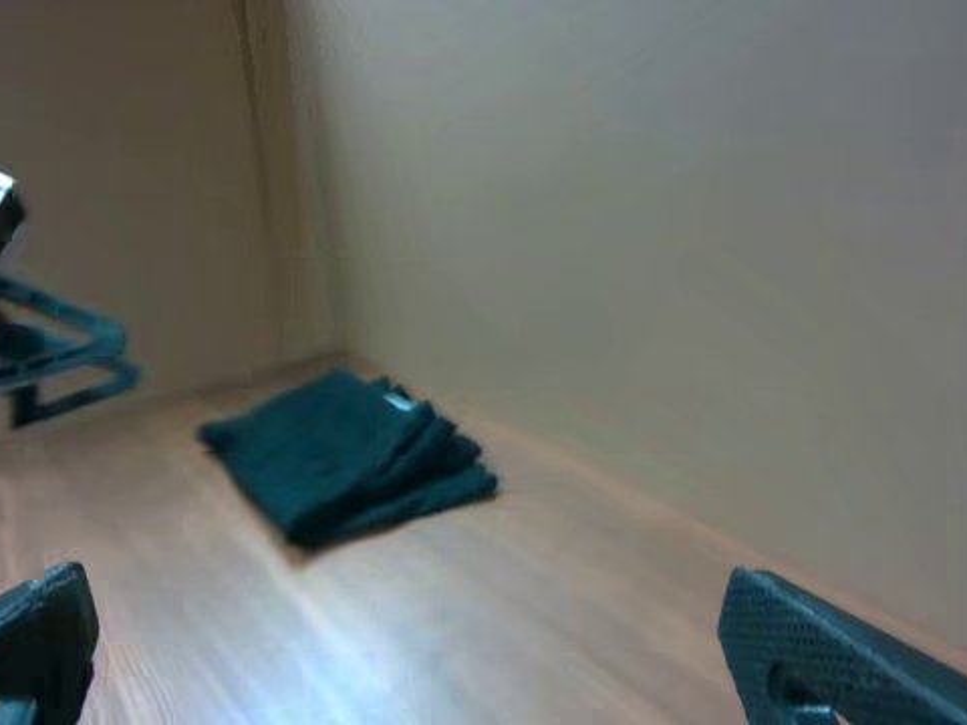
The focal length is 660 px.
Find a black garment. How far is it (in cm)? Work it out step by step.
Pixel: (343, 456)
Endpoints: (240, 486), (450, 422)
Span in pixels = sqrt((450 - 240)^2 + (486 - 422)^2) = 220 px
Actual span ≈ 24.2 cm
Depth = focal length * actual span / span in pixels = 660 * 24.2 / 220 = 72.6 cm
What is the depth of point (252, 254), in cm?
103.0
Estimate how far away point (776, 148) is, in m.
0.511
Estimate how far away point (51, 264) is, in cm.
85.9
